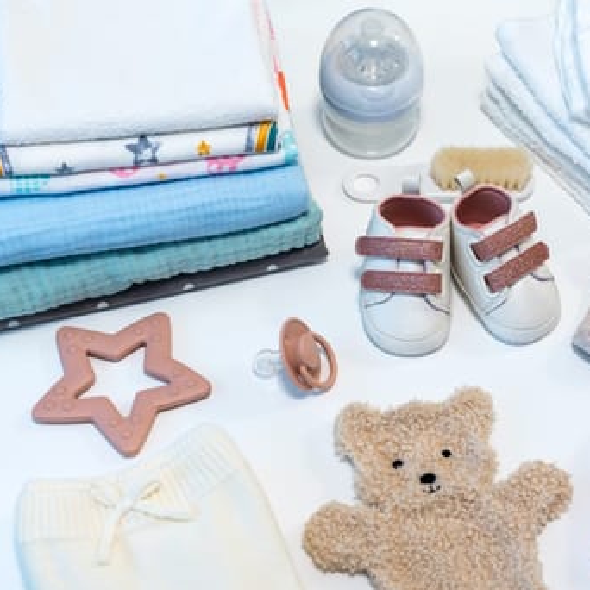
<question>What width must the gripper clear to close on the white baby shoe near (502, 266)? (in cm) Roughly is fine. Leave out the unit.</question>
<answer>6</answer>
